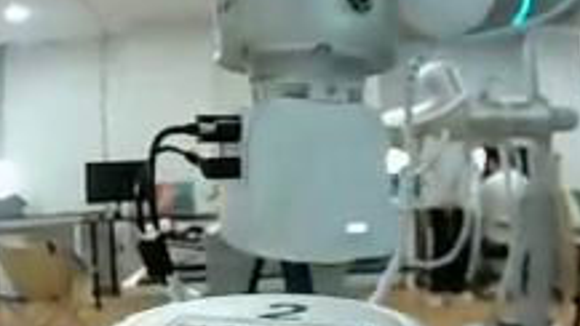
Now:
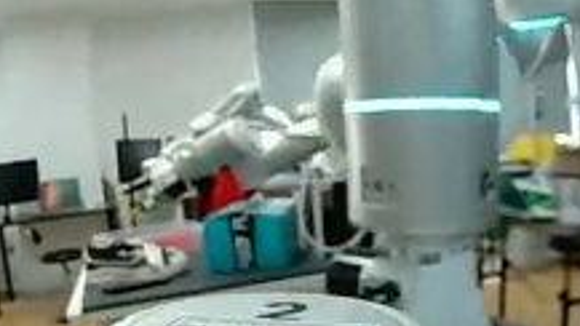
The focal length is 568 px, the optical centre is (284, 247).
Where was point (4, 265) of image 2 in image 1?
[110, 261]
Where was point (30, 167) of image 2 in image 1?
[144, 167]
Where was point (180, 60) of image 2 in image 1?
hidden
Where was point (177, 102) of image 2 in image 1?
hidden
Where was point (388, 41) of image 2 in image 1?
out of view
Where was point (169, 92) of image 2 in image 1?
hidden
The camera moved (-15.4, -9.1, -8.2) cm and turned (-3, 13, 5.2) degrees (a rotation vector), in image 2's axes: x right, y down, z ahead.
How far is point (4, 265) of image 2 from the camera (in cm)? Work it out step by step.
Match in image 1: (110, 261)
Lens distortion: too large to triangulate
Depth ≈ 449.8 cm
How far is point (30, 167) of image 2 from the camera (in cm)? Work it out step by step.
Match in image 1: (144, 167)
Lens distortion: too large to triangulate
Depth ≈ 432.1 cm
